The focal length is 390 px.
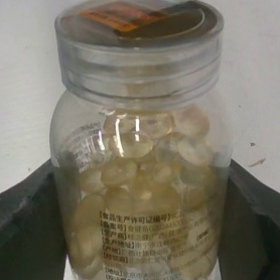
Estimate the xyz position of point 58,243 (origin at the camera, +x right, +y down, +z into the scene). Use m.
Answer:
(-0.024, 0.031, 0.120)

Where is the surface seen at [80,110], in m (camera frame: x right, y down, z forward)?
(-0.013, -0.007, 0.085)

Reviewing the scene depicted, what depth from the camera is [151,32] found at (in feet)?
0.267

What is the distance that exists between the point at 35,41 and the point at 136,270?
12.09 inches

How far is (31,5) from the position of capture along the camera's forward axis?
379 millimetres

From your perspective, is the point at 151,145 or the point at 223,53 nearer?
the point at 151,145

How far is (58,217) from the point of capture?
11.9cm

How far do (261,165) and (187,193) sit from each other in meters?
0.248

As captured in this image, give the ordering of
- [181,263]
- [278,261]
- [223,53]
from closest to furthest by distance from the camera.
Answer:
[278,261] < [181,263] < [223,53]

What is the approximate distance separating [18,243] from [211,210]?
50 millimetres

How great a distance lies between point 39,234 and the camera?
0.332 feet

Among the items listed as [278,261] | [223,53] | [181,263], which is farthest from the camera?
[223,53]

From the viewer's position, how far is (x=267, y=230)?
8.1cm

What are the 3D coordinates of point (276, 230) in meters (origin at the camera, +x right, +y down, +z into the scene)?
(0.027, 0.018, 0.078)

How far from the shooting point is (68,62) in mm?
82

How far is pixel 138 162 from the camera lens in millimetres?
87

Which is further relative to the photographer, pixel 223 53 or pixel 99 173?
pixel 223 53

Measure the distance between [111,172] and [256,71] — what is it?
0.949 ft

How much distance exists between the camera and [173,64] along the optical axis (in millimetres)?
76

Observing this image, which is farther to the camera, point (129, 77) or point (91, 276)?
point (91, 276)

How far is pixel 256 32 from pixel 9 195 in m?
0.315

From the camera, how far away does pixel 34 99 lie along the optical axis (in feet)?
1.160

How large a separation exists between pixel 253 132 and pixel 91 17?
0.270 m
